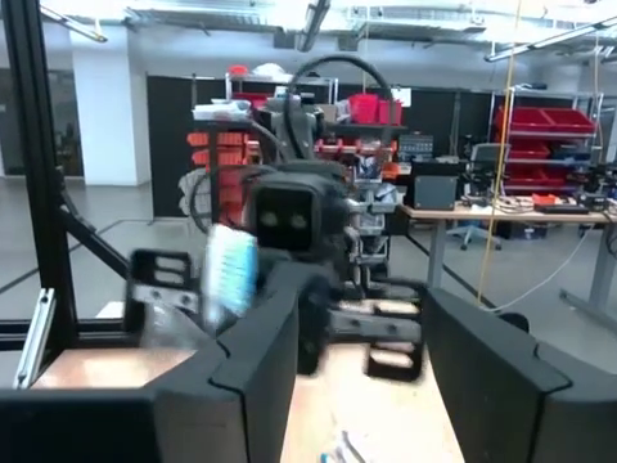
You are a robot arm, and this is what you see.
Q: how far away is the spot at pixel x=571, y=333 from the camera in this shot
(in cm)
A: Roughly 257.6cm from the viewpoint.
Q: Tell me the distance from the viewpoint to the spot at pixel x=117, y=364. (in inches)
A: The camera is 25.4in from the spot at pixel x=117, y=364.
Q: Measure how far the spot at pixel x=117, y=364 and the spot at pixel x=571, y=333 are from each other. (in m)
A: Just about 2.803m.
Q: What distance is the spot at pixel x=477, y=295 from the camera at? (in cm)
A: Somewhere near 313.3cm.
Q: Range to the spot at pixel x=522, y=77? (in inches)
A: Somewhere near 205.6in.
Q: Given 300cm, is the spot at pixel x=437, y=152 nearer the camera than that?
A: No.
